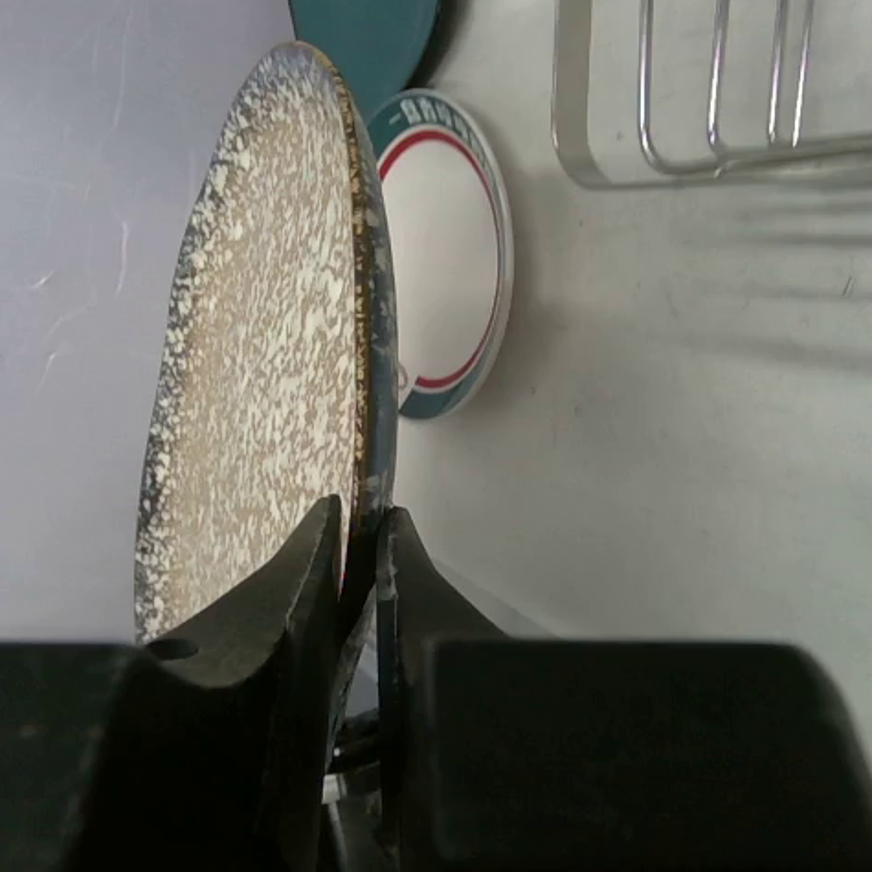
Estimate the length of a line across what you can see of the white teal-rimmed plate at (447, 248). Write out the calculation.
True span ≈ 17.7 cm
Edge pixels: (431, 90), (465, 401)
Apparent span = √((465 − 431)² + (401 − 90)²) = 313 px
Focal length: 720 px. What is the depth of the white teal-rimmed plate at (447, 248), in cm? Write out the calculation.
Depth = focal length × true span / apparent span = 720 × 17.7 / 313 = 40.7 cm
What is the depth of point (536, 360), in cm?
38.4
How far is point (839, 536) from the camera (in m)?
0.258
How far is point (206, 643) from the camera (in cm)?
7.7
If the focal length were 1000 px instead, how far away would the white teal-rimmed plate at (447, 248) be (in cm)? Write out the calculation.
Depth = focal length × true span / apparent span = 1000 × 17.7 / 313 = 56.5 cm
